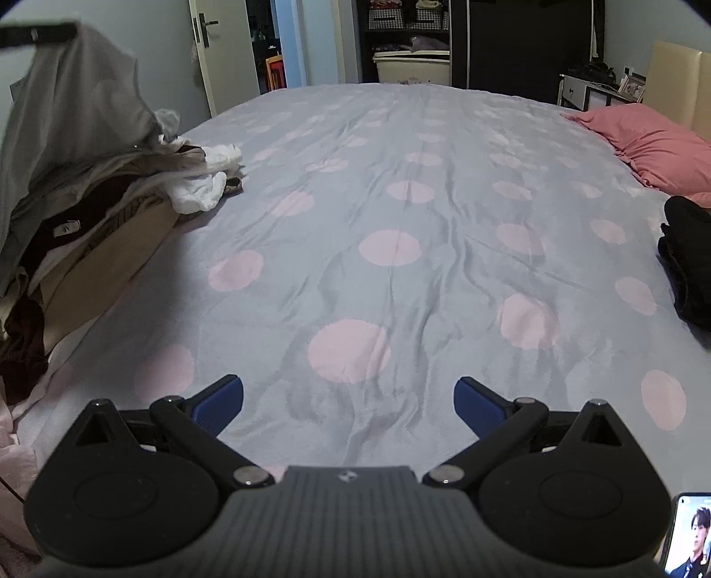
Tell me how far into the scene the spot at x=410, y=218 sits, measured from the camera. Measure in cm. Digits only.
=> 42.6
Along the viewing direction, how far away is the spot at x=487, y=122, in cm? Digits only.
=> 79.4
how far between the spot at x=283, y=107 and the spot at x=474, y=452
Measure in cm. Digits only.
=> 123.8
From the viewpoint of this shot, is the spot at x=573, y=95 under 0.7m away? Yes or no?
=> No
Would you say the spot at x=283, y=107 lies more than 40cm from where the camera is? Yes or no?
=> Yes
